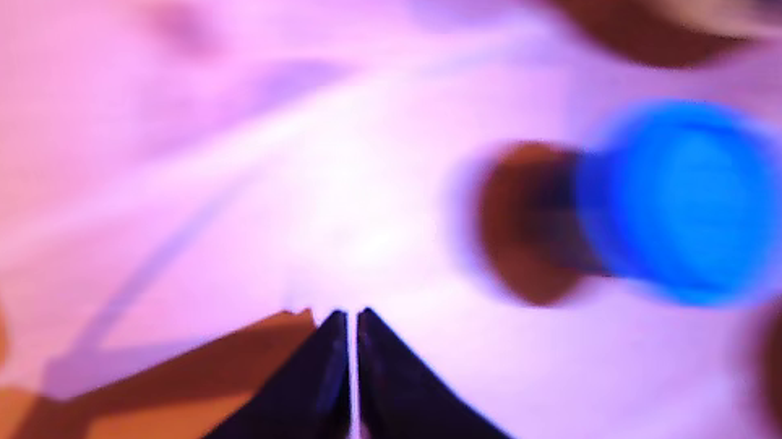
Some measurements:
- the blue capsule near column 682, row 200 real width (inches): 1.5
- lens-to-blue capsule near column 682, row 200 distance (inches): 5.2
